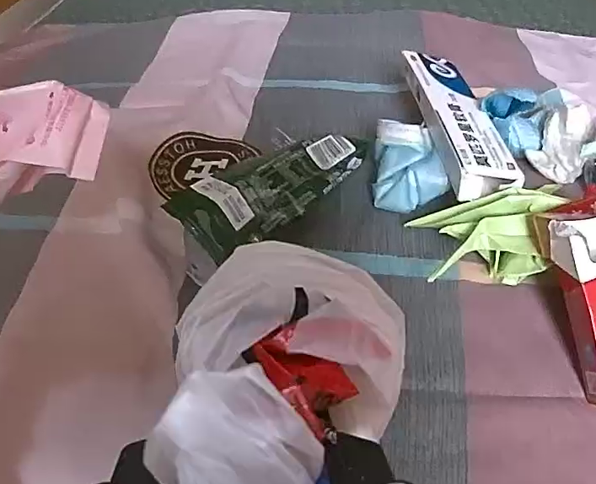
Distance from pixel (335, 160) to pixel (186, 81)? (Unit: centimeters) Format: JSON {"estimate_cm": 21.6}
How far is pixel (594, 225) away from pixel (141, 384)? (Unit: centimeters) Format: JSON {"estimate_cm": 23.7}
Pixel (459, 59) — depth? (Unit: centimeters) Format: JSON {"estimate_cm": 47.9}
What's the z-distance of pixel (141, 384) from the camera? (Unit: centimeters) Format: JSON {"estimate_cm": 24.2}
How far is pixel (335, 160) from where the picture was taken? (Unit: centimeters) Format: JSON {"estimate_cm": 31.7}
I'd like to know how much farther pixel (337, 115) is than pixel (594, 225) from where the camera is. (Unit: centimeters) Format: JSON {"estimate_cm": 18.5}
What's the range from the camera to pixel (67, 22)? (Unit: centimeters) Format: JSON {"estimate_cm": 64.9}
